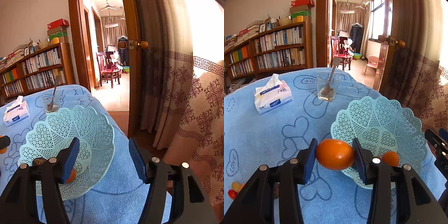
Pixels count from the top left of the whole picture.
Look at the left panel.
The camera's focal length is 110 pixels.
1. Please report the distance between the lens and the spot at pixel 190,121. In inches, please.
18.1 inches
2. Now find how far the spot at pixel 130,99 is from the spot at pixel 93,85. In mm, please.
1079 millimetres
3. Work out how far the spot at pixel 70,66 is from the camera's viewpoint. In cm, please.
117.3 centimetres
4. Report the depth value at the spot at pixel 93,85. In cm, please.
163.3 centimetres
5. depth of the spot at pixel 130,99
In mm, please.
697 millimetres
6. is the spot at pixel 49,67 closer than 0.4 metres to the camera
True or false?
false
